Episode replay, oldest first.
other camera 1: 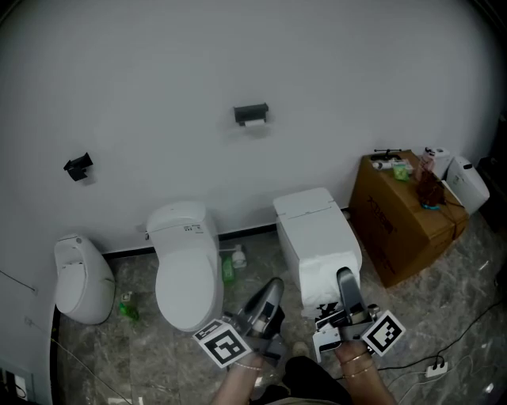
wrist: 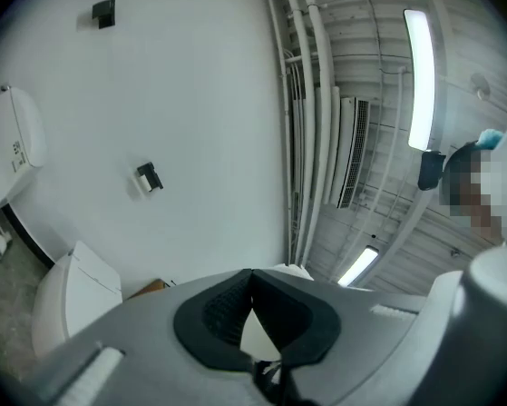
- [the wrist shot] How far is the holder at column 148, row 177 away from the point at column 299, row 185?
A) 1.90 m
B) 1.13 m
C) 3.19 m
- A
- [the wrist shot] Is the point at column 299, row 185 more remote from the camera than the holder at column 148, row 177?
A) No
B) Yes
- B
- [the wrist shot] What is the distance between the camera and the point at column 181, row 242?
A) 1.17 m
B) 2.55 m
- A
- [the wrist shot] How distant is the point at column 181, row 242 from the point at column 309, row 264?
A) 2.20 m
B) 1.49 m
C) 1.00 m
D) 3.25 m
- D
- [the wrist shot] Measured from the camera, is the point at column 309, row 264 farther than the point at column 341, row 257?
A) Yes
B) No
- A
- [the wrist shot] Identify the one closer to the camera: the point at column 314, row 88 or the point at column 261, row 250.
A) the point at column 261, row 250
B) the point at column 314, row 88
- B
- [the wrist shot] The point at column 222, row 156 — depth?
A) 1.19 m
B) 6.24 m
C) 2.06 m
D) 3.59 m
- A
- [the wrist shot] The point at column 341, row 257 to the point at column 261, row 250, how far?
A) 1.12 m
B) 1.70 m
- B
